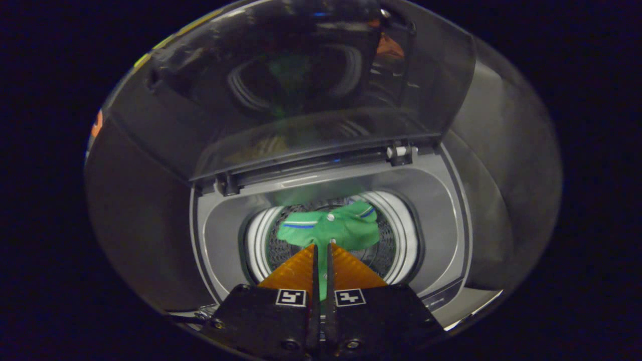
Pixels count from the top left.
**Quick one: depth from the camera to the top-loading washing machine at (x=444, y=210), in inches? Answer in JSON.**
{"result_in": 6.0}

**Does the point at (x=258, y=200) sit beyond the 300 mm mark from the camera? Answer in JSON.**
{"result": false}

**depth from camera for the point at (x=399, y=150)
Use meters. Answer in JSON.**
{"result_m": 0.169}

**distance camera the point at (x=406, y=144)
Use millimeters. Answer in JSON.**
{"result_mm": 172}

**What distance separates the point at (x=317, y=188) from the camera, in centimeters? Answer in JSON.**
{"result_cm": 19.5}

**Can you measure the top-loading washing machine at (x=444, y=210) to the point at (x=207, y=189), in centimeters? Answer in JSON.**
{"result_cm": 32.7}

